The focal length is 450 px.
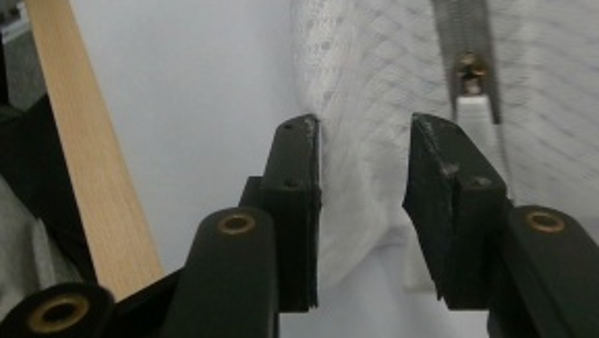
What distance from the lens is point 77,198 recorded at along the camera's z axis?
19.7 cm

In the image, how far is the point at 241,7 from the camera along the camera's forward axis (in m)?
0.198

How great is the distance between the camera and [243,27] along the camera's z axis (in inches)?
7.63

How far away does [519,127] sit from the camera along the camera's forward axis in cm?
14.3

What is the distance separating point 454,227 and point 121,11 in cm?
19.9

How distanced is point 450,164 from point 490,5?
0.082 meters

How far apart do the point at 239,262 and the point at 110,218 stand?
14.0 centimetres

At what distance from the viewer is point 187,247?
0.175 meters

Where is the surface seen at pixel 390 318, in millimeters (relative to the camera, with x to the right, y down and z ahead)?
(29, 47, 144)

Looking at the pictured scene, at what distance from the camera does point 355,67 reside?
0.469ft

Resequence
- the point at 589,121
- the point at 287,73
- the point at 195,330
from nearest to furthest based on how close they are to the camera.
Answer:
the point at 195,330 < the point at 589,121 < the point at 287,73

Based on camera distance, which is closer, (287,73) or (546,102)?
(546,102)

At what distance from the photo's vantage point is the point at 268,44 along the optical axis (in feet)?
0.616

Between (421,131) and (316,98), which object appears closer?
(421,131)

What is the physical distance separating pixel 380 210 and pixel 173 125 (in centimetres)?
9.5

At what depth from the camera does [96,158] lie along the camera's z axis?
0.654ft

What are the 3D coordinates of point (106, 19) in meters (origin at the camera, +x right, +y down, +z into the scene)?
(-0.092, -0.072, 0.220)

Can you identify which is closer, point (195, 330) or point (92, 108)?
point (195, 330)

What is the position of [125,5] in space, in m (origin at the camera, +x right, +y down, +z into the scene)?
(-0.083, -0.079, 0.219)

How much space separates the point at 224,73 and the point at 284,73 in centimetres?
2.7

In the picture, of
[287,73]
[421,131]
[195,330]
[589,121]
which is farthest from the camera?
[287,73]

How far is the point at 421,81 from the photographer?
0.481 feet

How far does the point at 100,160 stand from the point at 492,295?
170 mm
